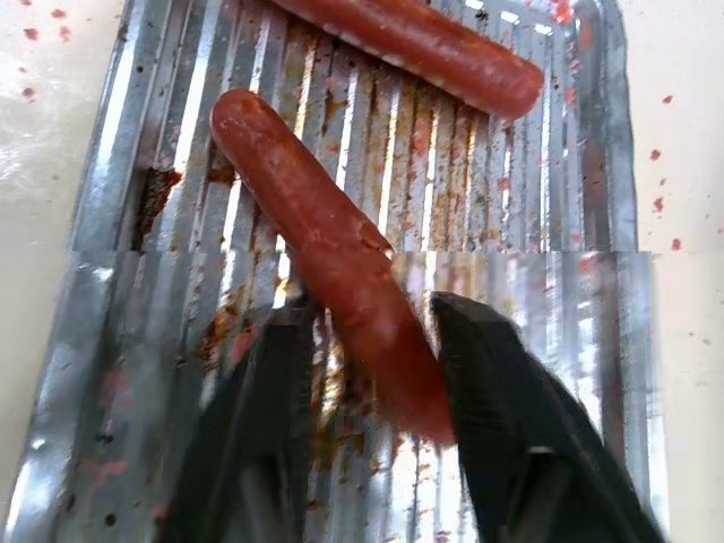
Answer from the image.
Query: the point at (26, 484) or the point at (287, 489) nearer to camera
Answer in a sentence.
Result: The point at (287, 489) is closer.
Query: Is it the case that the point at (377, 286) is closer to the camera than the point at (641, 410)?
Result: yes
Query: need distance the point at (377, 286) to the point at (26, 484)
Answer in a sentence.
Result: It comes to 7.6 centimeters.
